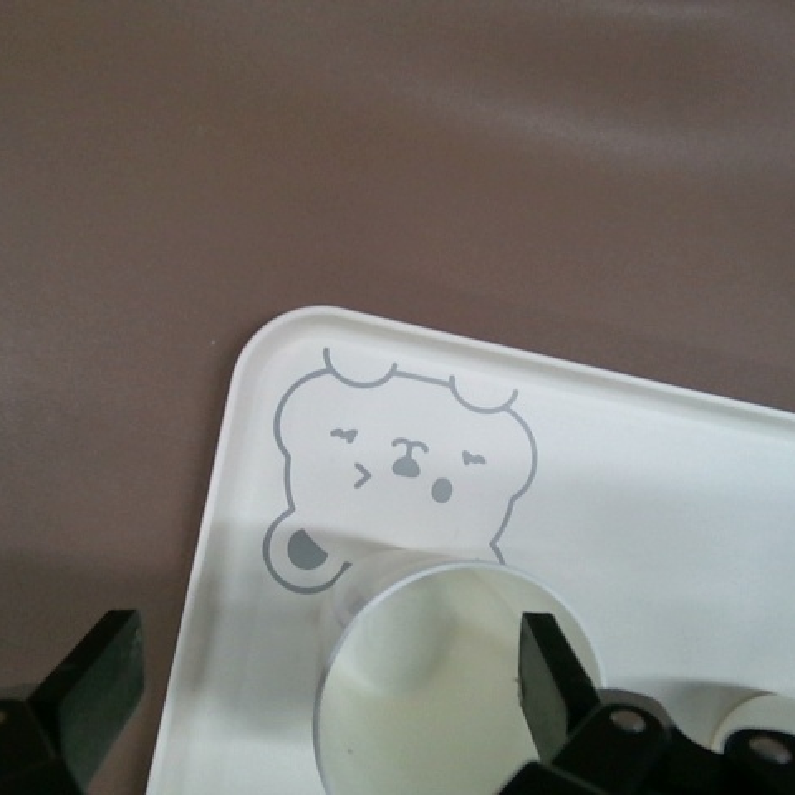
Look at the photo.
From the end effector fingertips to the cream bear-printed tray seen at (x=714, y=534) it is 7.2 inches.
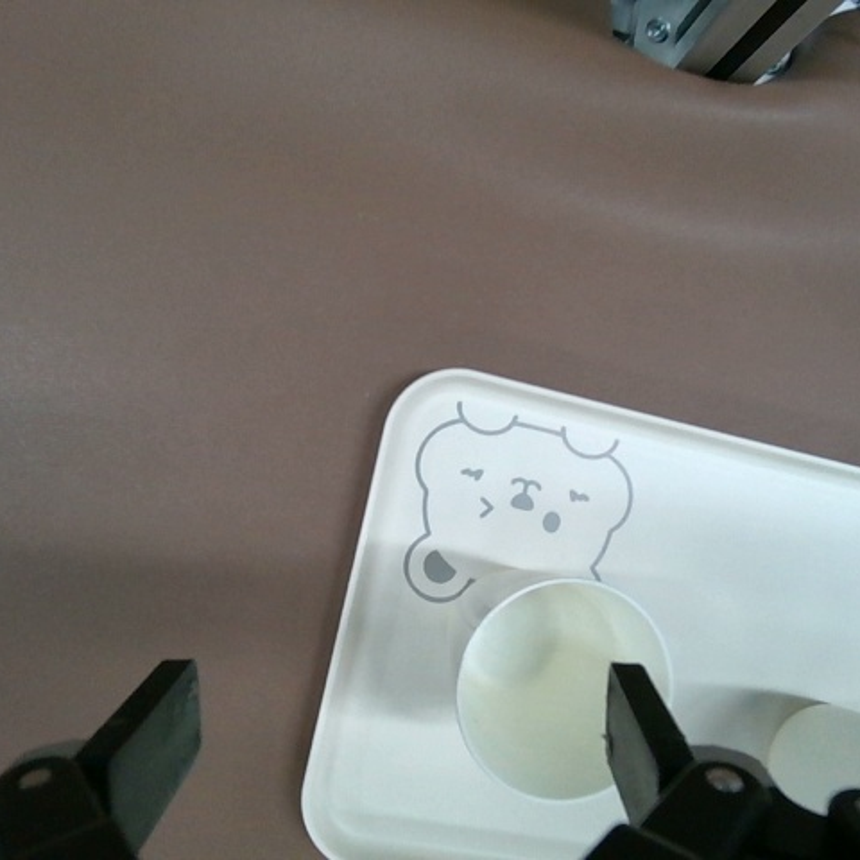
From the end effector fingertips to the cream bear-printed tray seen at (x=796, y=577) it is 9.9 inches.
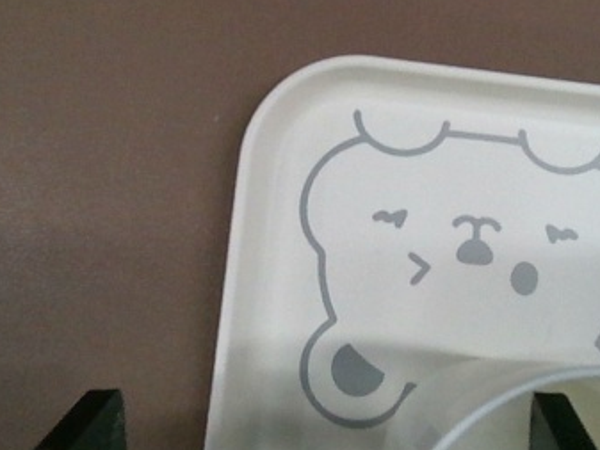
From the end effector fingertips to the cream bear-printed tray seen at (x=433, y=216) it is 2.7 inches.
